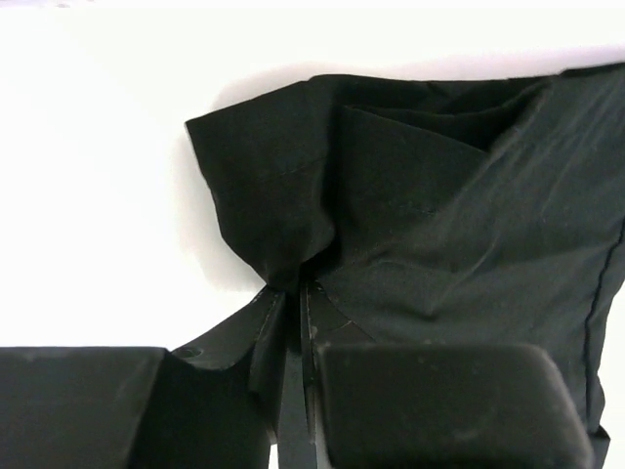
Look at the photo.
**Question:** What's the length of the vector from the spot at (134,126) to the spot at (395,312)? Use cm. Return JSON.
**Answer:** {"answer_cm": 14.3}

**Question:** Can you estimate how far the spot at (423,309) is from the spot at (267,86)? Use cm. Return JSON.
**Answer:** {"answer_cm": 13.7}

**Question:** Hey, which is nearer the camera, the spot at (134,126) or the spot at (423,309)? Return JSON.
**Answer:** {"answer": "spot at (134,126)"}

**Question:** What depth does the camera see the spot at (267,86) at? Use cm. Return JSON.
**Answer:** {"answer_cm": 11.9}

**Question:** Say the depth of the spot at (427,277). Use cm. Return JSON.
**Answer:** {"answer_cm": 18.7}

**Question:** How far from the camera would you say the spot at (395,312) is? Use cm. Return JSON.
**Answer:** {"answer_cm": 19.3}

